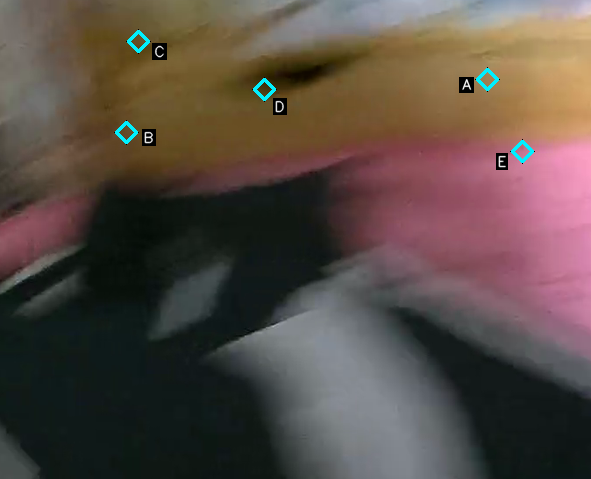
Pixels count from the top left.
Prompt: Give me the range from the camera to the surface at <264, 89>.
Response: About 0.445 m

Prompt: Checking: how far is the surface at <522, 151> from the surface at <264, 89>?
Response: About 0.177 m

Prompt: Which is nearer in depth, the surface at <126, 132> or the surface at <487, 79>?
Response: The surface at <487, 79>

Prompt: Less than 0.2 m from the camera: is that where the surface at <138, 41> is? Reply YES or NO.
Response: NO

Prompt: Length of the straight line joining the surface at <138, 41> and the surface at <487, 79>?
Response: About 0.241 m

